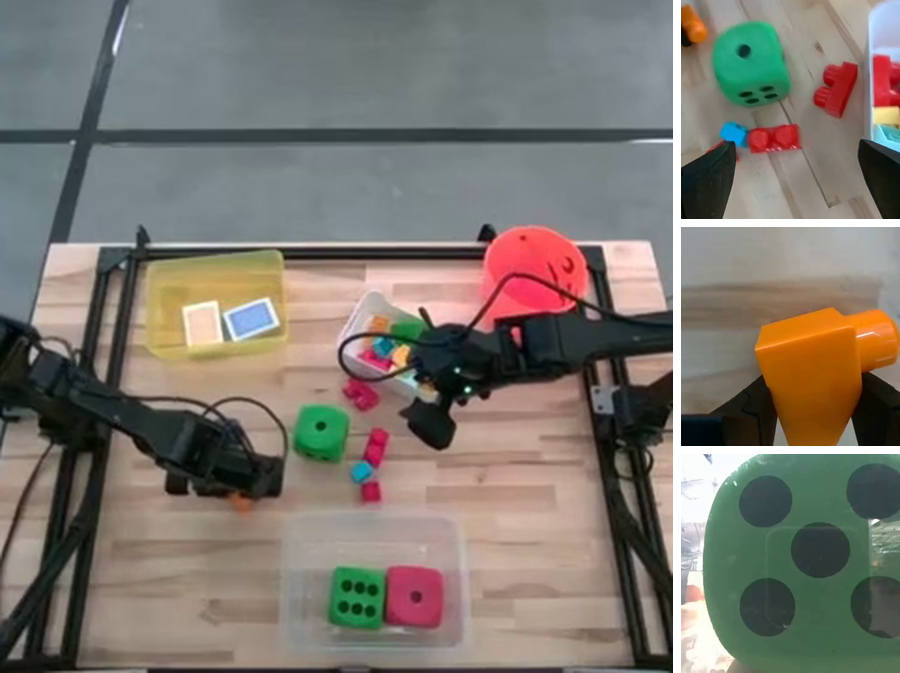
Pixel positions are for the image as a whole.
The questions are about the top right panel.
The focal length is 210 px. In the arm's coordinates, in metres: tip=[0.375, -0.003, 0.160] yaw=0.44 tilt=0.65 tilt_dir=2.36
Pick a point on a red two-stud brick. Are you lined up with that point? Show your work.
Red two-stud brick: at (773, 137)
Spot straight below the gripper: (823, 164)
Gap right in the image ≈ -0.056 m
Gap up in the image ≈ 0.030 m
Image right, in the arm's axes = (cos(yaw), sin(yaw)) = (cos(0.44), sin(0.44)) = (0.905, 0.426)
Image up, in the arm's axes = (-sin(yaw), cos(yaw)) = (-0.426, 0.905)
Move = gap right × image right + gap up × image up = -0.056 × (0.905, 0.426) + 0.030 × (-0.426, 0.905) = (-0.063, 0.003) m
Target = tip + move = (0.375, -0.003) + (-0.063, 0.003) = (0.312, 0.000) m
Distance to move = √((-0.063)² + 0.003²) = 0.063 m
Lined up (within 0.02 m)? 0.063 ≥ 0.02, so no
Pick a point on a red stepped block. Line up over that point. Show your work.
Red stepped block: at (837, 88)
Spot straight below the gripper: (823, 164)
Gap right in the image ≈ 0.021 m
Gap up in the image ≈ 0.087 m
Image right, in the arm's axes = (cos(yaw), sin(yaw)) = (cos(0.44), sin(0.44)) = (0.905, 0.426)
Image up, in the arm's axes = (-sin(yaw), cos(yaw)) = (-0.426, 0.905)
Move = gap right × image right + gap up × image up = 0.021 × (0.905, 0.426) + 0.087 × (-0.426, 0.905) = (-0.018, 0.088) m
Target = tip + move = (0.375, -0.003) + (-0.018, 0.088) = (0.357, 0.085) m
Distance to move = √((-0.018)² + 0.088²) = 0.090 m
Lined up to begin with (within 0.02 m)? 0.090 ≥ 0.02, so no
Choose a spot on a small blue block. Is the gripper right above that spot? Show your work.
Small blue block: at (732, 133)
Spot straight below the gripper: (823, 164)
Gap right in the image ≈ -0.109 m
Gap up in the image ≈ 0.037 m
Image right, in the arm's axes = (cos(yaw), sin(yaw)) = (cos(0.44), sin(0.44)) = (0.905, 0.426)
Image up, in the arm's axes = (-sin(yaw), cos(yaw)) = (-0.426, 0.905)
Move = gap right × image right + gap up × image up = -0.109 × (0.905, 0.426) + 0.037 × (-0.426, 0.905) = (-0.114, -0.013) m
Target = tip + move = (0.375, -0.003) + (-0.114, -0.013) = (0.261, -0.016) m
Distance to move = √((-0.114)² + (-0.013)²) = 0.115 m
Lined up (within 0.02 m)? 0.115 ≥ 0.02, so no
